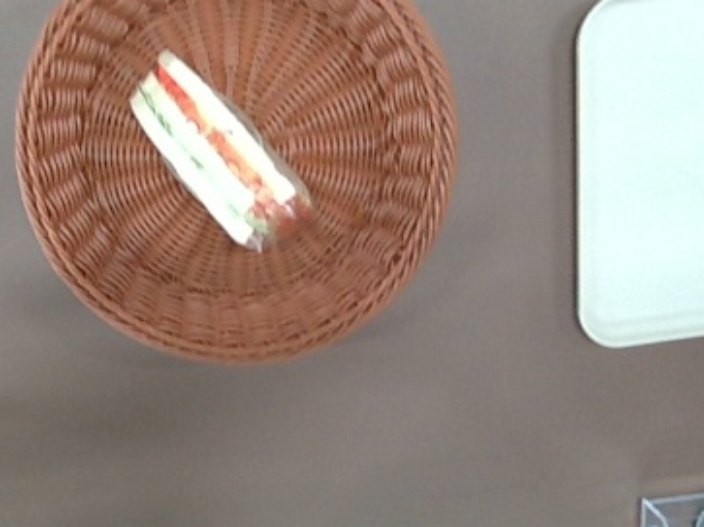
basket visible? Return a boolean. true
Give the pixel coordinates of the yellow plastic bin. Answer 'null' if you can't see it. null
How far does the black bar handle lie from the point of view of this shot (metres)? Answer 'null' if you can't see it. null
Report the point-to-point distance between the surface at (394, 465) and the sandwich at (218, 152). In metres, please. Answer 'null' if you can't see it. The Euclidean distance from the surface at (394, 465) to the sandwich at (218, 152) measures 0.318m.
